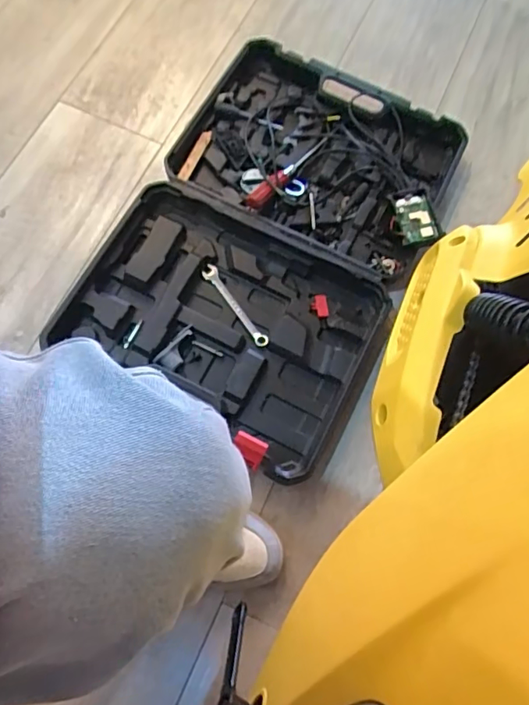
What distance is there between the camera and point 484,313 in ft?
1.613

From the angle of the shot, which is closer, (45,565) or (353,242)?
(45,565)

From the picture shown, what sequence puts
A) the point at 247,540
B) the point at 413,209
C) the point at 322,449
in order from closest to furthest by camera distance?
the point at 247,540
the point at 322,449
the point at 413,209

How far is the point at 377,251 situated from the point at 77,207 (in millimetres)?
488

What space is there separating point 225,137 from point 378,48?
1.181 feet

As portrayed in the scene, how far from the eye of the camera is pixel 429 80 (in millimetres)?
992

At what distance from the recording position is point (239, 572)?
2.130 ft

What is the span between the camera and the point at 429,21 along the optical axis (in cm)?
103.3

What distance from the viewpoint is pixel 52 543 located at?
7.61 inches

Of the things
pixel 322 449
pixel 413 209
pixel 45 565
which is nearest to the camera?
pixel 45 565

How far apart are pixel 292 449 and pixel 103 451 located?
56.5cm

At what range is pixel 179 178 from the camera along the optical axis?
33.42 inches

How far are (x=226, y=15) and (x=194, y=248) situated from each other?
1.680ft

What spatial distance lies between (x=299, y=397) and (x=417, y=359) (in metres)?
0.283

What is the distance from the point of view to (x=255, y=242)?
0.837 m

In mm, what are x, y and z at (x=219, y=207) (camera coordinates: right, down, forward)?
(-69, -225, 830)

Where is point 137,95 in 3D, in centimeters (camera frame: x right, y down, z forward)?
(-22.7, -46.0, 95.9)

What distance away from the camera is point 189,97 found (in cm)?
96.2

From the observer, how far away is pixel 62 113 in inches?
36.62

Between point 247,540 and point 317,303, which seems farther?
point 317,303

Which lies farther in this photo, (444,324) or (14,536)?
(444,324)

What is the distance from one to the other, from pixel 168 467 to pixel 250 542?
1.587 feet

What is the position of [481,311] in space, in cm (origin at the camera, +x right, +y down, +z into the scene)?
(20.0, -3.8, 49.6)
